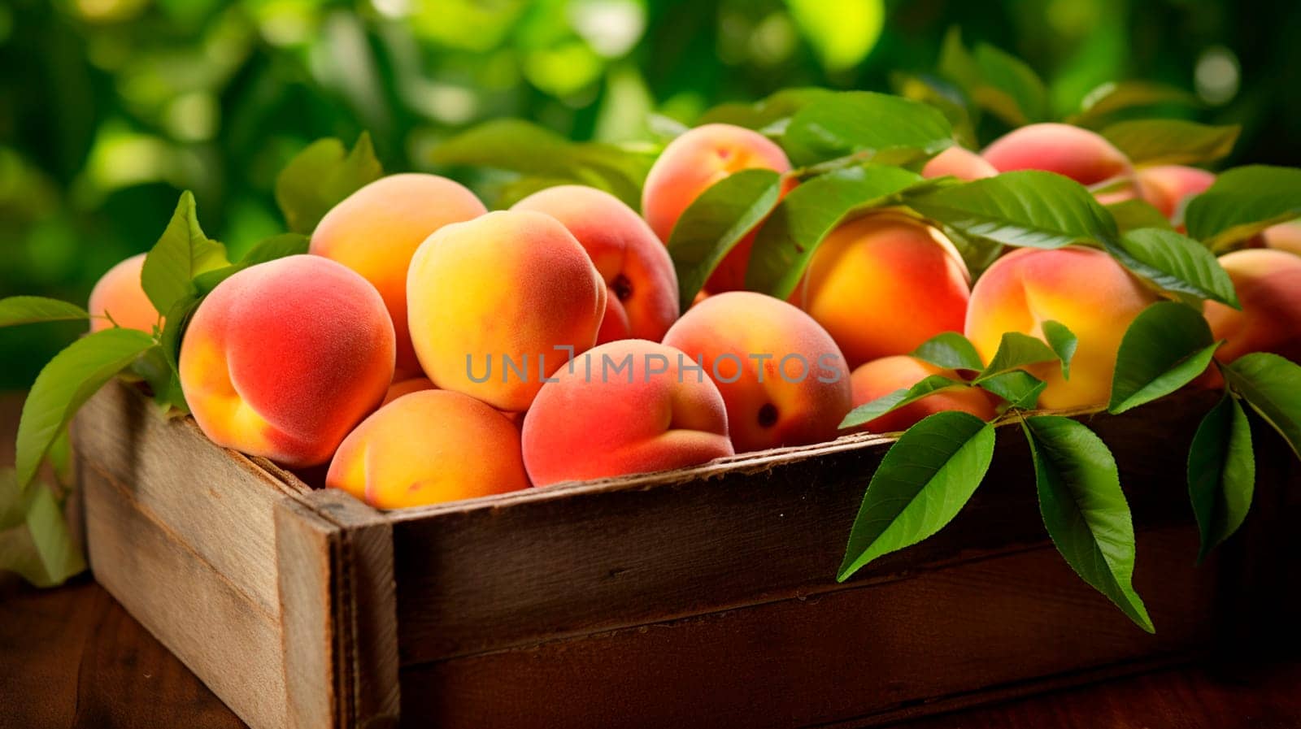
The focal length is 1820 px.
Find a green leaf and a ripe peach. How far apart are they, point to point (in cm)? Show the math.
Green leaf: at (1086, 508), depth: about 61.2 cm
Ripe peach: at (624, 414), depth: about 60.0 cm
Gap across the image: about 15.9 cm
Depth gap = 61.2 - 60.0 = 1.2 cm
Total distance = sqrt(gap across the image^2 + depth gap^2) = sqrt(15.9^2 + 1.2^2) = 15.9 cm
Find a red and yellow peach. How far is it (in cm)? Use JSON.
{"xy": [286, 357], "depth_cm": 61.6}
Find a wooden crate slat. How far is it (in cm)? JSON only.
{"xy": [189, 486], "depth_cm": 66.3}
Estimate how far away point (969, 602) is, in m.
0.656
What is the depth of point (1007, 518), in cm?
65.6
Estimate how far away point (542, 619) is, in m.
0.582
